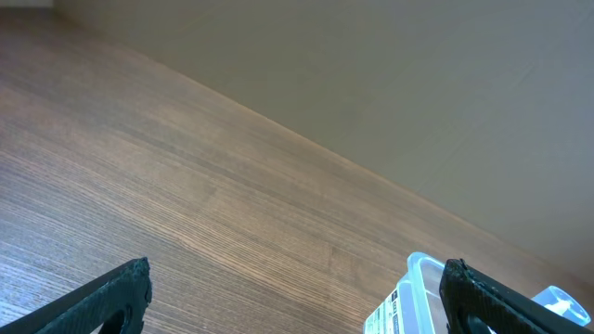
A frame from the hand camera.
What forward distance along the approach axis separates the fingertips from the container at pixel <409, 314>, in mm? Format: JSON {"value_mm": 88}
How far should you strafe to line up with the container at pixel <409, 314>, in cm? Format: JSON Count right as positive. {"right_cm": 8.8}
